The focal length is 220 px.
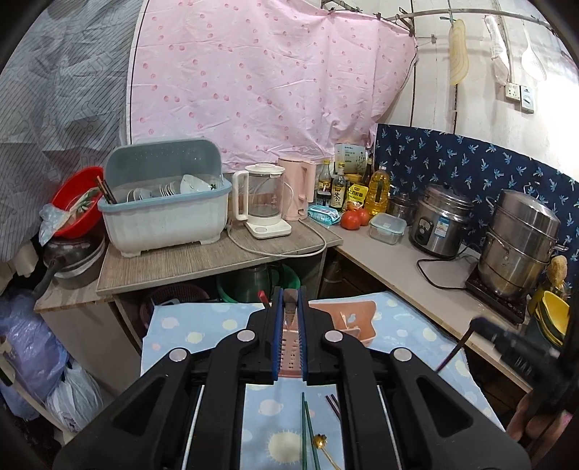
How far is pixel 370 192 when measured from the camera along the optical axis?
3.254ft

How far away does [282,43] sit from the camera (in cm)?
69.1

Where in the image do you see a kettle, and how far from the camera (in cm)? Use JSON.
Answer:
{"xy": [262, 205], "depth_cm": 75.9}

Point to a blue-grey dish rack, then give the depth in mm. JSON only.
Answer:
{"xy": [163, 216], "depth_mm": 529}

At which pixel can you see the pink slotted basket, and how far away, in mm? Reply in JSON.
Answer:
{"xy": [347, 314], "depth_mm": 382}

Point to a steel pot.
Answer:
[518, 246]

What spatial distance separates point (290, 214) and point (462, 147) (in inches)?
34.78

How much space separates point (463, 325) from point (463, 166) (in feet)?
2.45

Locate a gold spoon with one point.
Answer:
(321, 440)

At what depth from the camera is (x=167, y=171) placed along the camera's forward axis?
673 millimetres

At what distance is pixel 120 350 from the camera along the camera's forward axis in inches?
21.10

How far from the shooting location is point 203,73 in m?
0.61

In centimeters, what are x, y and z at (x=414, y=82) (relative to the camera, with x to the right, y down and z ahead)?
(74.2, -90.3, 93.8)

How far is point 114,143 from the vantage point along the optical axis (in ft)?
1.83

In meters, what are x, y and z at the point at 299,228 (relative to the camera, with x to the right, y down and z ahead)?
(0.034, -0.023, 0.832)

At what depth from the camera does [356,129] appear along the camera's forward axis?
1.12 metres

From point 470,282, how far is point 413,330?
0.976ft

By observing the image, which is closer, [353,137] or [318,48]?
[318,48]

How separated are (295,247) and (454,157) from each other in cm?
87.7

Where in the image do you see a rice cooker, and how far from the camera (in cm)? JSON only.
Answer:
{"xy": [439, 223], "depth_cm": 70.5}

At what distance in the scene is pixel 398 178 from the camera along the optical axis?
45.67 inches

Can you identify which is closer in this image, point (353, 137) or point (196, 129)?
point (196, 129)

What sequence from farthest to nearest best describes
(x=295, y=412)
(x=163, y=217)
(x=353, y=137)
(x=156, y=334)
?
(x=353, y=137) > (x=163, y=217) > (x=156, y=334) > (x=295, y=412)
